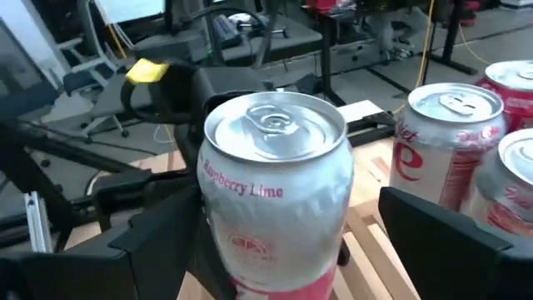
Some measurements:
Operator: How far forward of the tool tip is the silver Diet Coke can at (498, 204), along the tool axis?
Robot: 1.8 cm
Operator: Compute the left/right, up/down and forward/back components of the move to the red can at (508, 79), in the hand frame.
Robot: 16.0 cm to the right, 3.6 cm up, 10.4 cm forward
Operator: Gripper aimed at the silver Diet Coke can at (498, 204), within 5 cm? Reply YES or NO.
Robot: NO
